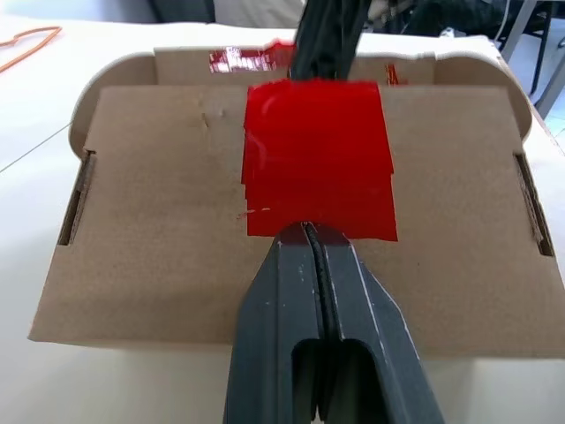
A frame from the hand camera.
The camera sees the tape at 319,160 at a depth of 110mm.
The camera is separated from the spot at pixel 65,334 by 90mm.
The distance between the lens and the spot at pixel 475,144 is 117mm.
Looking through the camera, the spot at pixel 357,146 is about 113mm away.
